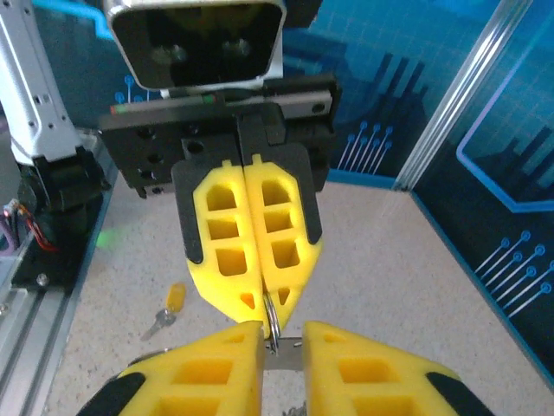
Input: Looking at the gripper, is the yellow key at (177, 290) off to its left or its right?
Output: left
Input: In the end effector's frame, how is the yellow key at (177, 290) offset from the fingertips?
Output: left 14.6 cm, down 24.2 cm, forward 31.4 cm
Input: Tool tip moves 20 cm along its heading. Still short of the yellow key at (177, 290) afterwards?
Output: yes
